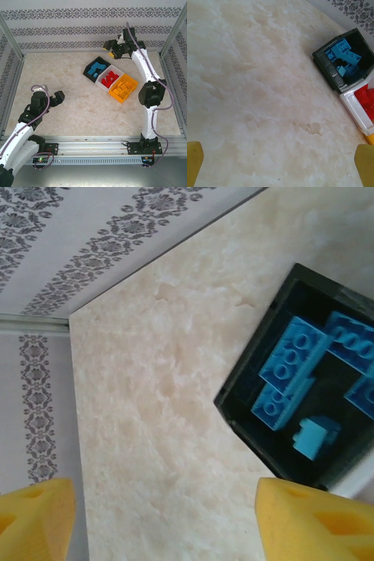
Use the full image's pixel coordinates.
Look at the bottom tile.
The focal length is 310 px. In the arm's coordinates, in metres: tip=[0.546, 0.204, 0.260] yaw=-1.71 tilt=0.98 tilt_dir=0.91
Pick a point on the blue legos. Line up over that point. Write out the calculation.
Blue legos: at (303, 374)
Going straight down, the gripper lands at: (367, 427)
Offset right in the image ≈ -0.061 m
Offset up in the image ≈ 0.034 m
Image right, in the arm's axes = (cos(yaw), sin(yaw)) = (cos(-1.71), sin(-1.71)) = (-0.139, -0.990)
Image up, in the arm's axes = (-sin(yaw), cos(yaw)) = (0.990, -0.139)
Move = offset right · image right + offset up · image up = -0.061 · (-0.139, -0.990) + 0.034 · (0.990, -0.139) = (0.042, 0.056) m
Target = tip + move = (0.546, 0.204) + (0.042, 0.056) = (0.588, 0.260) m
Distance to move = √(0.042² + 0.056²) = 0.070 m
Lined up to begin with (within 0.02 m)? 0.070 ≥ 0.02, so no
